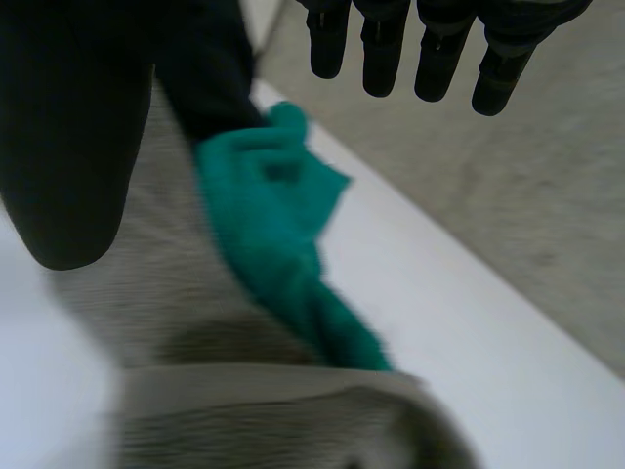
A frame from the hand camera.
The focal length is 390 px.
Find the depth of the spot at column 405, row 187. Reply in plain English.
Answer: Along the camera's viewing axis, the spot at column 405, row 187 is 76.7 centimeters out.
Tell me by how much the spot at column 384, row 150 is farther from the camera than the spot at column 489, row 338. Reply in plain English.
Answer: Along the optical axis, the spot at column 384, row 150 is offset behind the spot at column 489, row 338 by 30.3 centimeters.
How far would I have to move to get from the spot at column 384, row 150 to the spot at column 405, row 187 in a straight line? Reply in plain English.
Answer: The spot at column 384, row 150 and the spot at column 405, row 187 sit about 8.8 centimeters from each other.
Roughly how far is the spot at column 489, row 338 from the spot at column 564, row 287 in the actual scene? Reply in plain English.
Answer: From the spot at column 489, row 338 to the spot at column 564, row 287 it is 22.9 centimeters.
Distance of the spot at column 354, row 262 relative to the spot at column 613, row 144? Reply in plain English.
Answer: As the crow flies, the spot at column 613, row 144 to the spot at column 354, row 262 is 42.3 centimeters.
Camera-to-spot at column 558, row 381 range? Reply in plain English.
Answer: The spot at column 558, row 381 appears at a camera distance of 47.4 centimeters.
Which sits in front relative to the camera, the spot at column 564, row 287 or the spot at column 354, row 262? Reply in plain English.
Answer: Of the spot at column 564, row 287 and the spot at column 354, row 262, the lower depth value goes to the spot at column 354, row 262.
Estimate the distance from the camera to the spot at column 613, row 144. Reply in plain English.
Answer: The camera sees the spot at column 613, row 144 at a depth of 55.5 centimeters.
